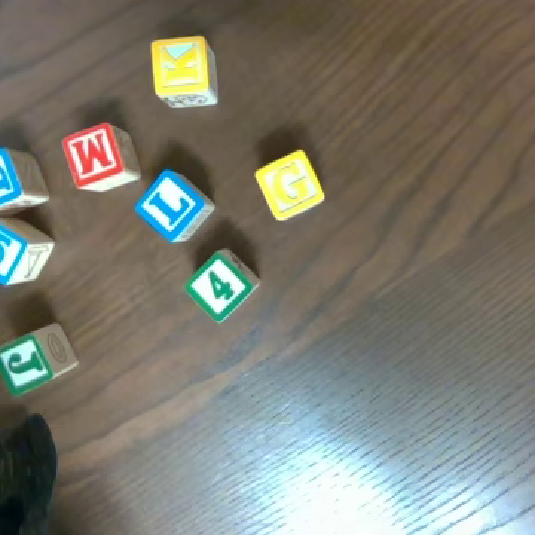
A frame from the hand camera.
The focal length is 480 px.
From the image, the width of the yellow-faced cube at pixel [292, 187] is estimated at 3.0 centimeters.
